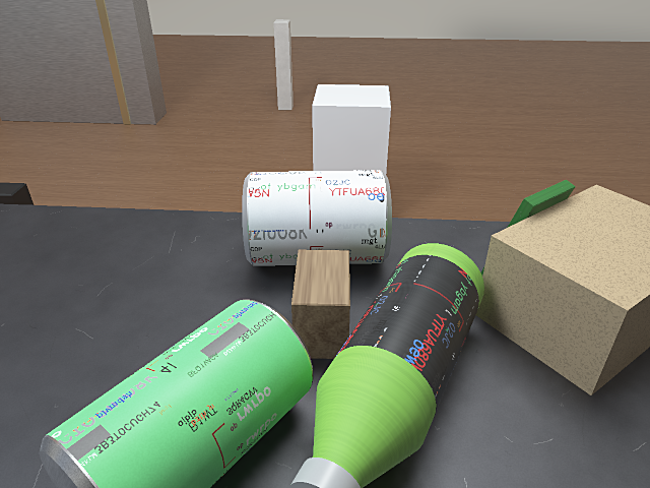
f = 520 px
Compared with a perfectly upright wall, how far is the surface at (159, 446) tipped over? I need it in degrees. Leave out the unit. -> 50
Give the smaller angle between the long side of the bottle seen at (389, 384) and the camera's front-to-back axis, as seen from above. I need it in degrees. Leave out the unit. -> 27
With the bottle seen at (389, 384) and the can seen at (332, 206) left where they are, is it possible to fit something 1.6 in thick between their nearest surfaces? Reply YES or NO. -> NO.
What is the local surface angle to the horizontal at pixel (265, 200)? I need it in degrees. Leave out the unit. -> 38
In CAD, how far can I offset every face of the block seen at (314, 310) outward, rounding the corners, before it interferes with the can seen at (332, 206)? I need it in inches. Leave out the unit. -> 0.8
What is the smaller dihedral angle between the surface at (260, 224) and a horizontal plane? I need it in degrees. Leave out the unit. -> 65
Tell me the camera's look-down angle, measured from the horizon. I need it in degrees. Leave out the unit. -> 34
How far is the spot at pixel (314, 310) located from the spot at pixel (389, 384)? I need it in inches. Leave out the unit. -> 3.2
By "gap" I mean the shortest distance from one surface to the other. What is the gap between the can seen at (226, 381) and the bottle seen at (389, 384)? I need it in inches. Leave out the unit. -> 0.2
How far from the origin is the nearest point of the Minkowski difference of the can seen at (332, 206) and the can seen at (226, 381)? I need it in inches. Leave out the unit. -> 3.1
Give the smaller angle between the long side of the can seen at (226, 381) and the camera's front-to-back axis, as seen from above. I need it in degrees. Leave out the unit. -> 38
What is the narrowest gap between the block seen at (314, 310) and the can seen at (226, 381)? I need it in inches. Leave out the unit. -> 0.9
